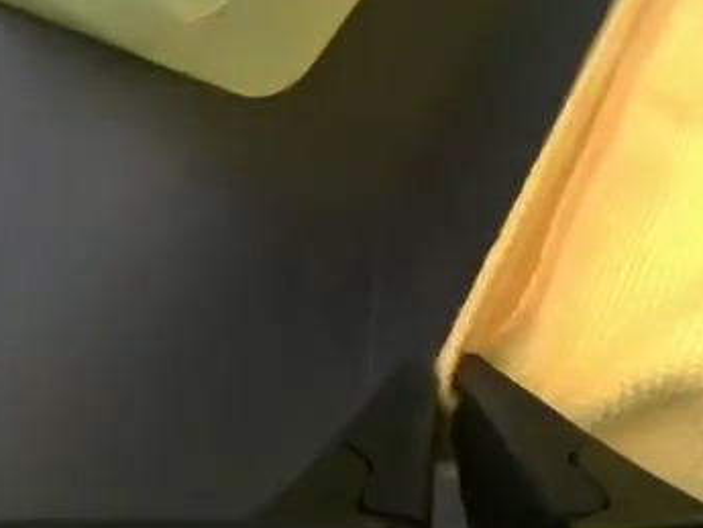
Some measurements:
the spot at pixel (549,72) distance to camera ... 0.193 m.
the spot at pixel (404,153) behind the spot at pixel (646,276) (depth) ... 0.057 m.
the spot at pixel (257,427) vs the spot at pixel (471,35) farther ... The spot at pixel (471,35).
the spot at pixel (245,508) depth ... 0.173 m.
